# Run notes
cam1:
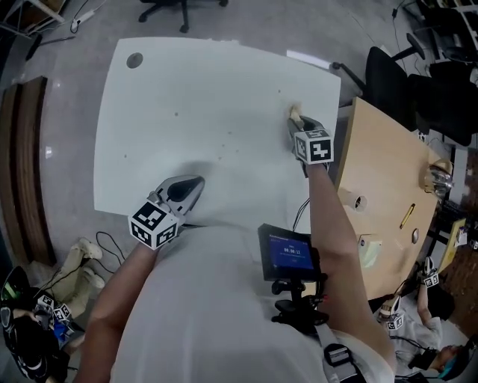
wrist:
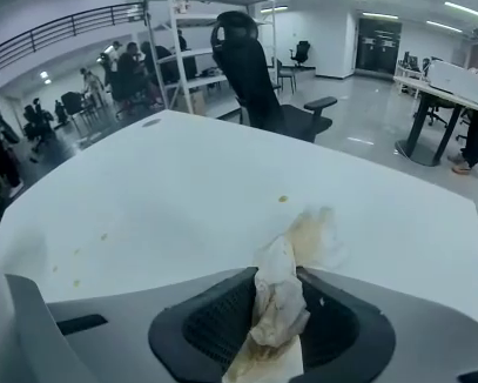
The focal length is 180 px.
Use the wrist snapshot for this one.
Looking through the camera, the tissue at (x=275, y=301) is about 9.1cm away.
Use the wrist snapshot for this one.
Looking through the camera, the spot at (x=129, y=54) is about 266.4cm away.
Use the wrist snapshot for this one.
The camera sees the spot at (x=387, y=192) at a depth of 16.8cm.
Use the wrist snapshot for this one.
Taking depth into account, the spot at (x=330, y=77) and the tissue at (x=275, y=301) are 664.6cm apart.
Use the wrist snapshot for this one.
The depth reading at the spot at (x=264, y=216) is 17.8cm.
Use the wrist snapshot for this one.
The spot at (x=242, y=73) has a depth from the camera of 75.7cm.
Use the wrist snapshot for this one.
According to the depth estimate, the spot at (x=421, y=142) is 146.2cm from the camera.
